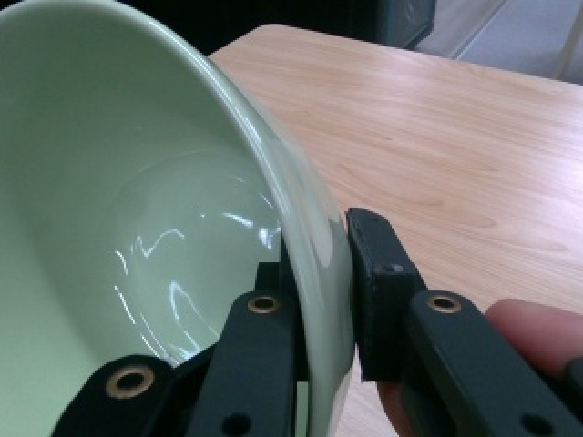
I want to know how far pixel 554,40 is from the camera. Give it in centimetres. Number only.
178.1
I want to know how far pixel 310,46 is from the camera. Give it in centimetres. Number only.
54.2
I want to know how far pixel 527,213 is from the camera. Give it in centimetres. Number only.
30.1
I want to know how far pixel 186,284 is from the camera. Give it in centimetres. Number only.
16.9
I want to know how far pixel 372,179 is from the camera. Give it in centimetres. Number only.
34.5
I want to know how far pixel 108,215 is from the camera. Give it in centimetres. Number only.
17.1
